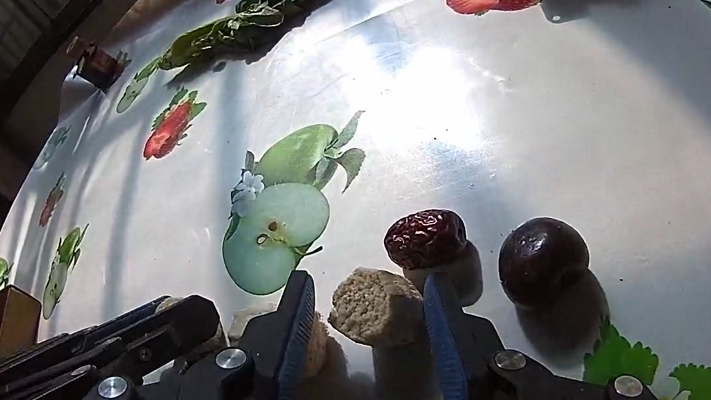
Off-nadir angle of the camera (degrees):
42°
